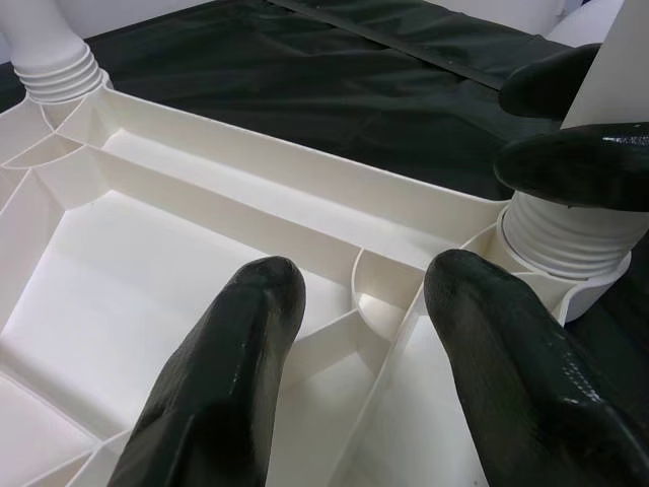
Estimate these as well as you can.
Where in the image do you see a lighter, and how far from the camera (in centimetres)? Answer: I don't see a lighter.
